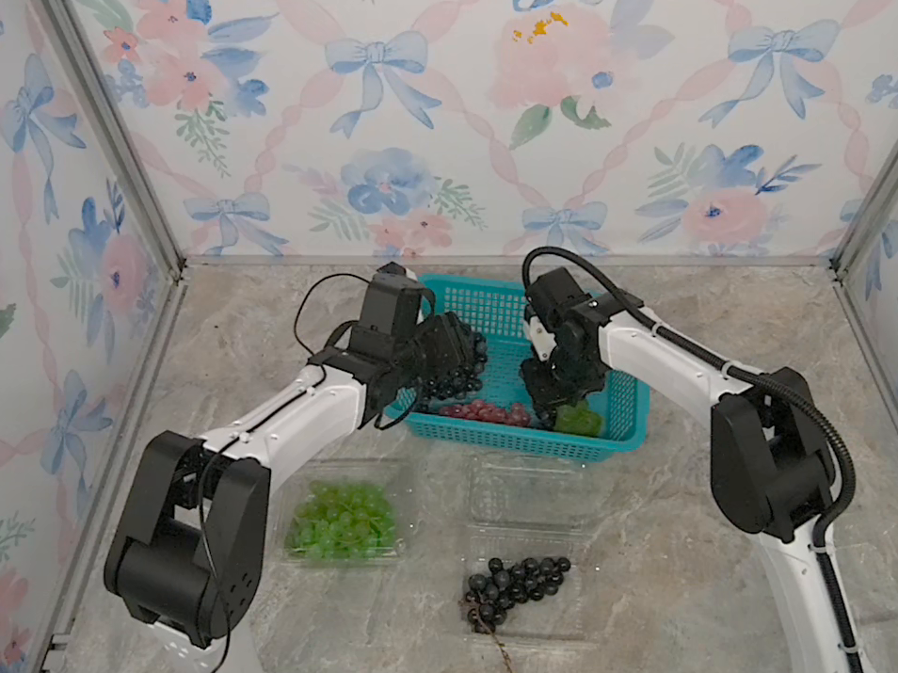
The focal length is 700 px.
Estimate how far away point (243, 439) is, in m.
0.528
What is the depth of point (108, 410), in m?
1.067
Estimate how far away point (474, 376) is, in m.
1.059
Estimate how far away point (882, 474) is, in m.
0.979
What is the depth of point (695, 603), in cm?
86.7
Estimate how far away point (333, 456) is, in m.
0.993
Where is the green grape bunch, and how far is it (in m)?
(335, 520), 0.862 m
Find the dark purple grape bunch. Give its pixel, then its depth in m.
(489, 596), 0.830 m
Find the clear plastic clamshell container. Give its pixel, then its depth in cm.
(334, 513), 87.1 cm
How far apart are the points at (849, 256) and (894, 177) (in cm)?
17.6
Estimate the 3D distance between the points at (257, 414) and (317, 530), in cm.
34.2
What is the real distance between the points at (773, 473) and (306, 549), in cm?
55.1
